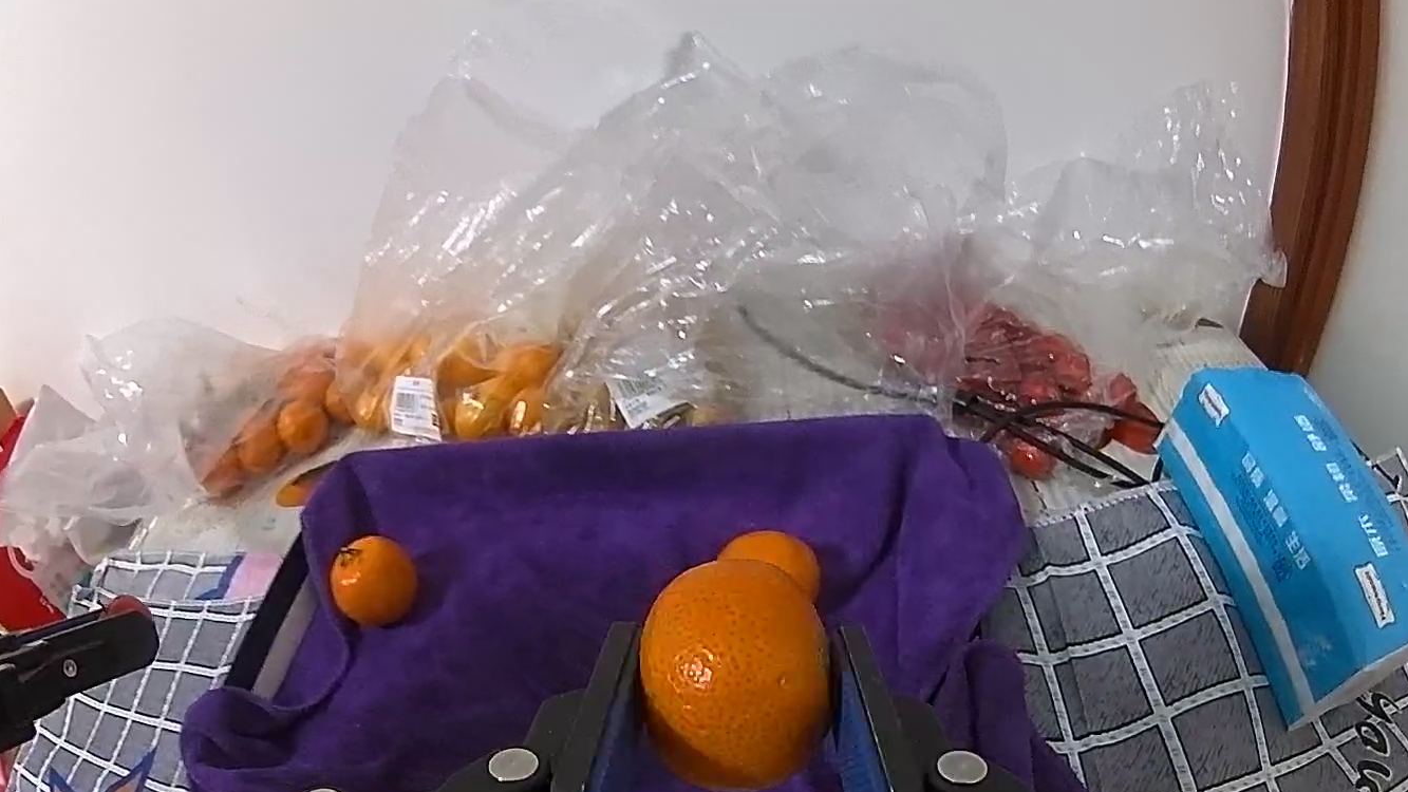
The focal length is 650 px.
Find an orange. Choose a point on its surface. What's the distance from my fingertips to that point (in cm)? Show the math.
Where the fingertips would meet: at (743, 658), depth ≈ 12.9 cm
Orange: at (734, 676), depth ≈ 9.6 cm
Ahead = object depth − fingertip depth = 9.6 − 12.9 = -3.3 cm
Right of the fingertips ≈ -0.2 cm
Down from the fingertips ≈ -0.7 cm
Straight-line distance = √(ahead² + right² + down²) = √((-3.3)² + (-0.2)² + (-0.7)²) = 3.4 cm
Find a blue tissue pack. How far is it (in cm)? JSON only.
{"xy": [1268, 533], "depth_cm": 19.5}
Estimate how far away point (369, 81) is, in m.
0.322
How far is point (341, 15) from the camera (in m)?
0.286
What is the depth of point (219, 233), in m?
0.382
